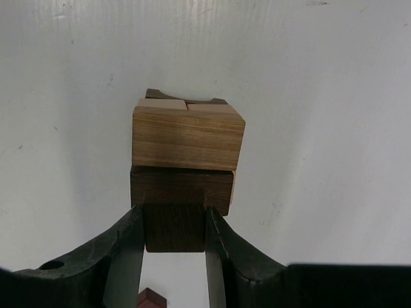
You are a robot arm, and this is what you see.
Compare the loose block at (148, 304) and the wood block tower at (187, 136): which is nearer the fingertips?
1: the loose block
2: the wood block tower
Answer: 2
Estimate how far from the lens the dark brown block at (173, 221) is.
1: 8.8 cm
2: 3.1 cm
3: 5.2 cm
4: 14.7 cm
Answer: 4
